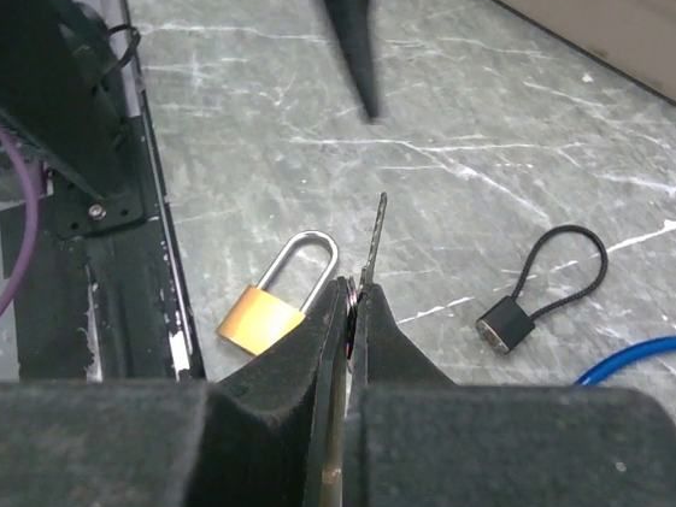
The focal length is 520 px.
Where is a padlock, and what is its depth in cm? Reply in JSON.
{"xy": [262, 318], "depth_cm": 39.6}
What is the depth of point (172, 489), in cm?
3.0
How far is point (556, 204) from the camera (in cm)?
47.3
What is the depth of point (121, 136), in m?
0.466
